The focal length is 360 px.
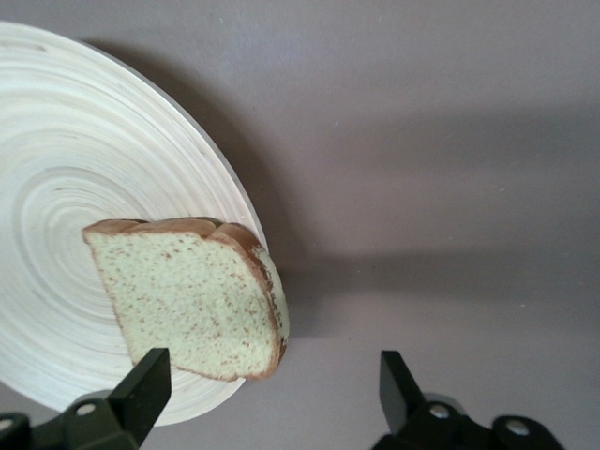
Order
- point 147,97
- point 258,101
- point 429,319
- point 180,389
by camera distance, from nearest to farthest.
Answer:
point 147,97
point 258,101
point 429,319
point 180,389

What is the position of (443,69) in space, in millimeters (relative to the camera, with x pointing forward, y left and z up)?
(200, -79, 87)

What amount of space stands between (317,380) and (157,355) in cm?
18.7

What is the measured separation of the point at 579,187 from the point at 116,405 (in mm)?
252

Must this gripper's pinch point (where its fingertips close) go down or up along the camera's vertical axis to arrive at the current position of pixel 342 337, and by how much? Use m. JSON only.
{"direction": "down", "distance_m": 0.025}

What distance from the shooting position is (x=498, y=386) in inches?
10.52

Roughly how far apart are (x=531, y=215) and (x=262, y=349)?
0.600ft

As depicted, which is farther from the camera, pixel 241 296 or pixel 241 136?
pixel 241 136

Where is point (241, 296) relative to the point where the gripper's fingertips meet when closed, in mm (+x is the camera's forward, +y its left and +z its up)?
(50, 25, 18)

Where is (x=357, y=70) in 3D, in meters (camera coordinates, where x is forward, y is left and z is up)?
(0.208, -0.032, 0.090)

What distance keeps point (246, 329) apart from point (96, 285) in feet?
0.498

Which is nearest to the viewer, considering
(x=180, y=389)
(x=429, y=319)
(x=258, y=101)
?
(x=258, y=101)

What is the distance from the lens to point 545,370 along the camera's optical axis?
0.838 ft

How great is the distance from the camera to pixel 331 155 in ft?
0.751

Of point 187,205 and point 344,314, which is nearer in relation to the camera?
point 187,205

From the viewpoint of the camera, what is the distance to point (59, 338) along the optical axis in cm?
31.2

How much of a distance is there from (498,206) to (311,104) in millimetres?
130

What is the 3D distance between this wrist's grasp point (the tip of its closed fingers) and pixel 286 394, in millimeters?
166

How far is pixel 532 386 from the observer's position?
262 millimetres

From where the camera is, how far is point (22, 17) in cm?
23.6

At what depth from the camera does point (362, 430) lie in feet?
1.007

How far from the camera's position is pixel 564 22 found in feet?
0.601

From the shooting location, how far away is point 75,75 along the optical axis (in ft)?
0.707

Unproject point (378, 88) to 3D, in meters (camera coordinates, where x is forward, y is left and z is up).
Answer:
(0.210, -0.044, 0.080)

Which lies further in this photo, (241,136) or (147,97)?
(241,136)

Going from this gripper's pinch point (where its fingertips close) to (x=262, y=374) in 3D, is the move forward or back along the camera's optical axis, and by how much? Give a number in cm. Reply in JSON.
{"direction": "forward", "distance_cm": 6.5}

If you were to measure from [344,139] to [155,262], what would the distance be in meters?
0.144
